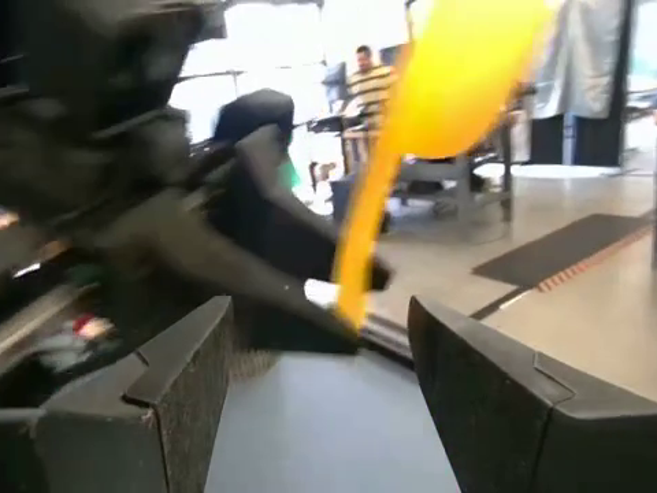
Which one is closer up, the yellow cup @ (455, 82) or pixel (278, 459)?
yellow cup @ (455, 82)

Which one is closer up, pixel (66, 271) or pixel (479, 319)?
pixel (66, 271)

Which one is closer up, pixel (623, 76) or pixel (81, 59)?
pixel (81, 59)

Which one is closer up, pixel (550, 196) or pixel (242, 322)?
pixel (242, 322)

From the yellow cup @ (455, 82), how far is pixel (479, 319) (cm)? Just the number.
238.7

